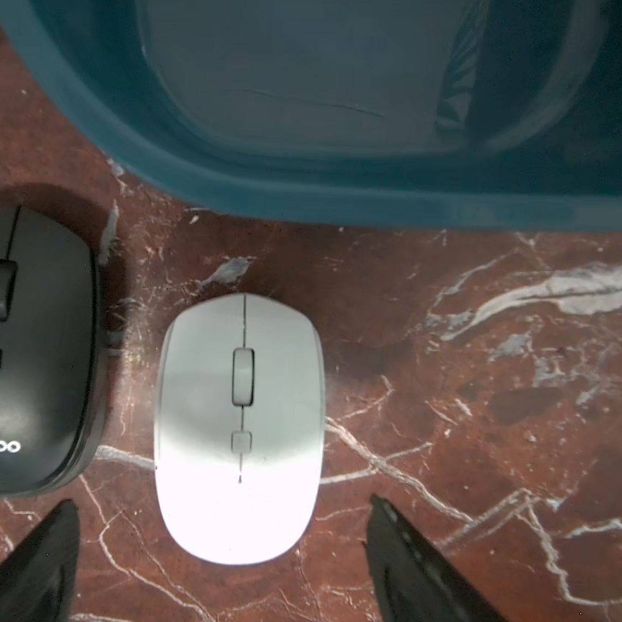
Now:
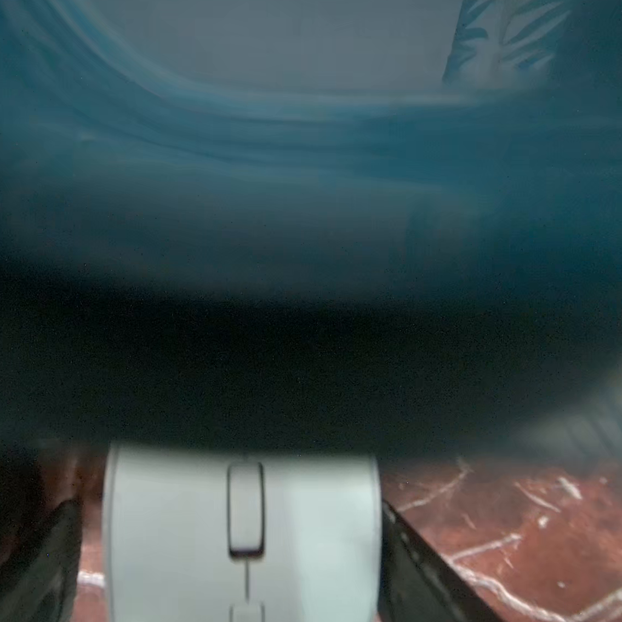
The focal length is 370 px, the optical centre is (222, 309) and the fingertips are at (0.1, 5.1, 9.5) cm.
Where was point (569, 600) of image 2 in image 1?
[473, 502]
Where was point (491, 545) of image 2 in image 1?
[413, 450]
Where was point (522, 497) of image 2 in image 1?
[431, 412]
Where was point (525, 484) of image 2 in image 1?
[432, 402]
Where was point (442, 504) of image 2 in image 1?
[376, 414]
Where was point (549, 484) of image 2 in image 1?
[448, 403]
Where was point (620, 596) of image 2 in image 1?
[510, 500]
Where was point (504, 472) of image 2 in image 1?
[417, 392]
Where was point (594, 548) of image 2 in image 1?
[486, 457]
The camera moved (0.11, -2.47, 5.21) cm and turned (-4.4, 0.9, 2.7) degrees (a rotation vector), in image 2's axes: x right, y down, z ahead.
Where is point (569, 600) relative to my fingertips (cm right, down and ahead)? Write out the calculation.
Same point in image 1: (473, 502)
Lens distortion: small
With the camera's turn undone = (473, 502) rotated by (4.4, -0.9, -2.7) degrees = (464, 454)
Disparity in y = 454 - 600 = -146 px
Pixels from centre = 454 - 309 = 145 px
Depth = (focal length * move down - pixels from centre * move ahead) / disparity = (370 * (-2.47) - 145 * 5.21) / (-146) = (-913.9 - 755.45) / (-146) = -1669.35 / (-146) = 11.4 cm
Right of the camera: about 10.7 cm
Down from the camera: about 8.4 cm
From the fingertips = (right, down, depth) - fingertips = (10.7, 8.4, 11.4) - (0.1, 5.1, 9.5) = (10.6, 3.3, 1.9) cm
Would closing now pinch that exact spot? no
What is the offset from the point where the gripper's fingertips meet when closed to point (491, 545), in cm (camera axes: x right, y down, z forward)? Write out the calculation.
Same point in image 1: (413, 450)
Lens distortion: small
With the camera's turn undone = (413, 450) rotated by (4.4, -0.9, -2.7) degrees = (407, 409)
Disparity in y = 409 - 545 = -136 px
Pixels from centre = 409 - 309 = 100 px
Depth = (focal length * move down - pixels from centre * move ahead) / disparity = (370 * (-2.47) - 100 * 5.21) / (-136) = (-913.9 - 521) / (-136) = -1434.9 / (-136) = 10.6 cm
Right of the camera: about 7.7 cm
Down from the camera: about 6.3 cm
From the fingertips = (right, down, depth) - fingertips = (7.7, 6.3, 10.6) - (0.1, 5.1, 9.5) = (7.6, 1.2, 1.1) cm
Would closing now pinch that exact spot? no
